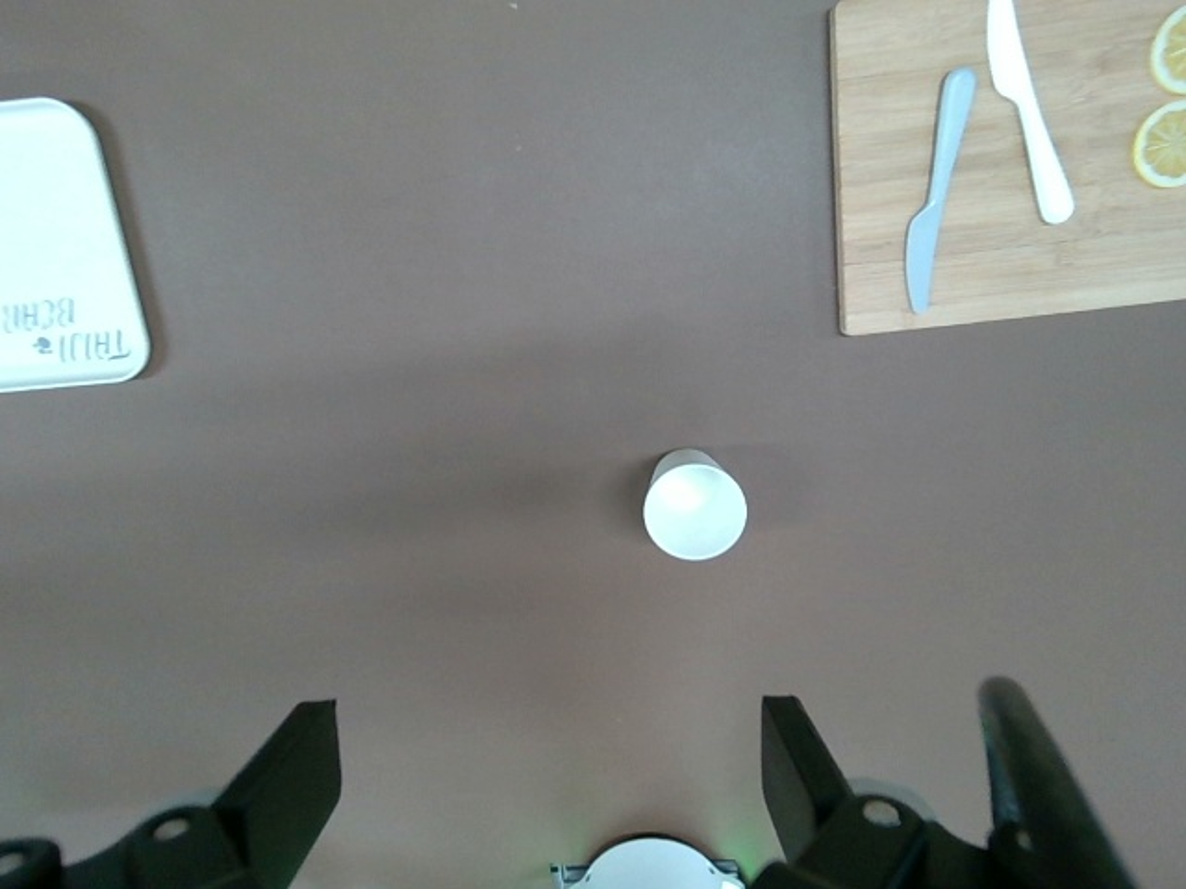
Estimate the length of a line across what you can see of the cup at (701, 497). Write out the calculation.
Physical span ~ 7.5 cm
Endpoints: (656, 543), (727, 472)
Apparent span = sqrt((727 - 656)**2 + (543 - 472)**2) = 100 px
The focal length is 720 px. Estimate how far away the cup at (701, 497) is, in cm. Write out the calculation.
Depth = focal length * physical span / apparent span = 720 * 7.5 / 100 = 54.0 cm
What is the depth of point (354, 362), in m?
0.601
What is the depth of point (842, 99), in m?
0.526
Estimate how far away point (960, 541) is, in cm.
62.0
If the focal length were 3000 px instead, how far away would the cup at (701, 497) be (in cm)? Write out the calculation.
Depth = focal length * physical span / apparent span = 3000 * 7.5 / 100 = 225.0 cm
